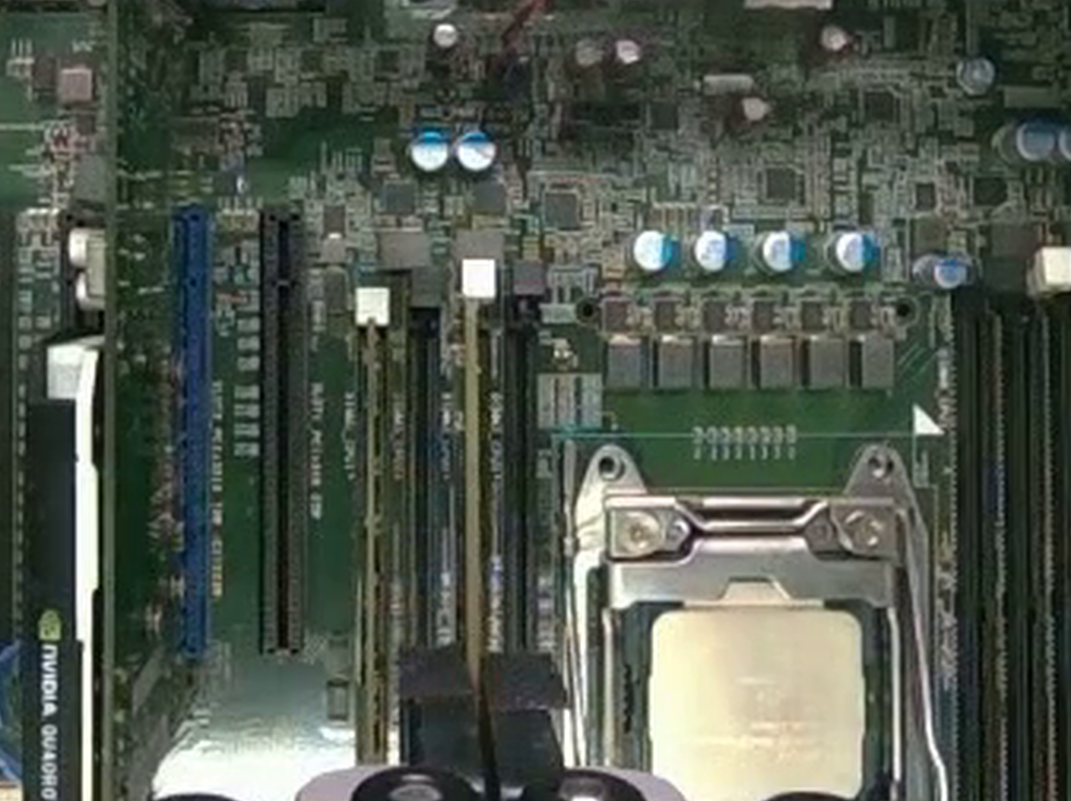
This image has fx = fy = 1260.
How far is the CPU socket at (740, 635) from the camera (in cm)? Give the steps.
Real size ≈ 7.3 cm
Edge pixels: (571, 634), (929, 638)
Apparent size = sqrt((929 - 571)^2 + (638 - 634)^2) = 358 px
Distance from the camera = focal length * real size / apparent size = 1260 * 7.3 / 358 = 25.7 cm
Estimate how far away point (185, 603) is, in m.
0.248
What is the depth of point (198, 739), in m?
0.258
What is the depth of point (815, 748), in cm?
25.1
